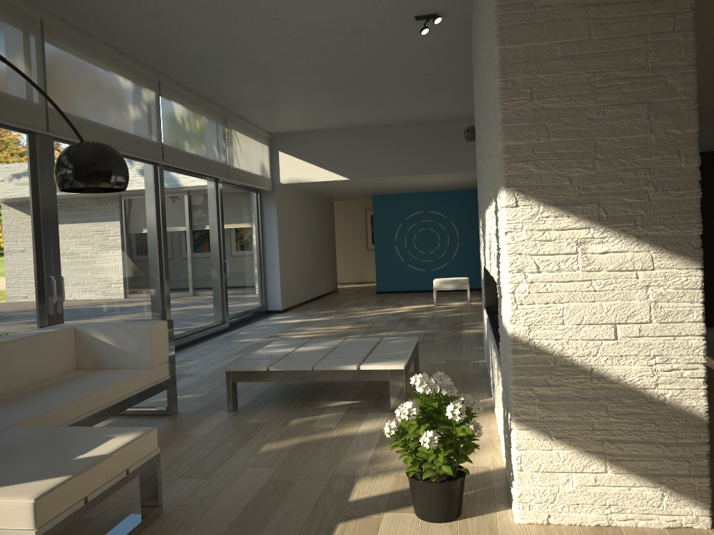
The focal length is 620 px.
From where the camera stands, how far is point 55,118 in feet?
16.2

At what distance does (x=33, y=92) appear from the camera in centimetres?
470

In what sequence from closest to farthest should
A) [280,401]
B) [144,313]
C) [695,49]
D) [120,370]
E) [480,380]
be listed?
1. [695,49]
2. [120,370]
3. [280,401]
4. [480,380]
5. [144,313]

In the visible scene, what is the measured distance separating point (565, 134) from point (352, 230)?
15.4 m

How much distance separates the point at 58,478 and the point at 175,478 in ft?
3.37

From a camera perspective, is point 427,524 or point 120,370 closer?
point 427,524

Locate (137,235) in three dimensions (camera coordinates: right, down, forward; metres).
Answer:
(-2.21, -0.24, 6.24)

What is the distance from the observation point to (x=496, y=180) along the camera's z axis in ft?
8.67

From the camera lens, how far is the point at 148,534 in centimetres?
242

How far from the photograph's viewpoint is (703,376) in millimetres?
2237

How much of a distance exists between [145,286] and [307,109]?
3681 mm

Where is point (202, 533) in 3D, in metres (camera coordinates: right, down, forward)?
(-0.60, 1.07, 2.41)

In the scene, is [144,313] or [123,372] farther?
[144,313]

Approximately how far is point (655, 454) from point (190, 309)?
20.1ft

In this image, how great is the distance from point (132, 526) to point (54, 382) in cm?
155

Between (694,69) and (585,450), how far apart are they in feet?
4.75

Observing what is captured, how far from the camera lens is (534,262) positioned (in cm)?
233

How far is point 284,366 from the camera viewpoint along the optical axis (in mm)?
4168

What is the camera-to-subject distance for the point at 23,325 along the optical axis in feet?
15.0

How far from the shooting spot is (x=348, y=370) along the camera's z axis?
4063 millimetres

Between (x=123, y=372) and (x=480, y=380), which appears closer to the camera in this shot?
(x=123, y=372)

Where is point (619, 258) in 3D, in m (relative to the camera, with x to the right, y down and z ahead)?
(0.97, 0.00, 2.28)

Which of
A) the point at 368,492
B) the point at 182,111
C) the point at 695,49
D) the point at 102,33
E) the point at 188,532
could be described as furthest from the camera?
the point at 182,111
